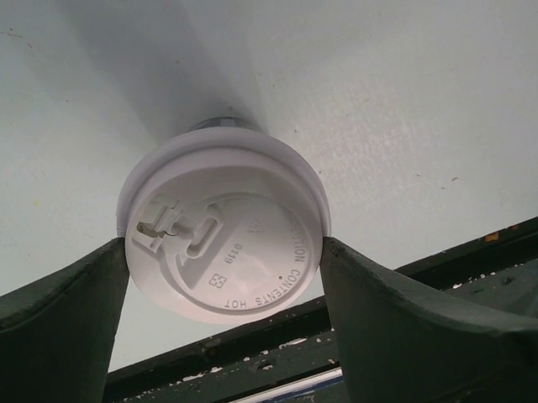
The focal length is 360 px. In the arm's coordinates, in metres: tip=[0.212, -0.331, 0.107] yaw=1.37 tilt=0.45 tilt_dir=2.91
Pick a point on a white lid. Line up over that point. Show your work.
White lid: at (224, 214)
Spot straight below the gripper: (224, 245)
Offset right in the picture ≈ 0.000 m
Offset up in the picture ≈ 0.016 m
Picture right, in the arm's axes = (cos(yaw), sin(yaw)) = (cos(1.37), sin(1.37)) = (0.199, 0.980)
Picture up, in the arm's axes = (-sin(yaw), cos(yaw)) = (-0.980, 0.199)
Move = offset right × picture right + offset up × picture up = 0.000 × (0.199, 0.980) + 0.016 × (-0.980, 0.199) = (-0.016, 0.003) m
New position = tip + move = (0.212, -0.331) + (-0.016, 0.003) = (0.196, -0.328) m
Distance to move = √((-0.016)² + 0.003²) = 0.016 m
Lined up before moving (within 0.02 m)? 0.016 < 0.02, so yes
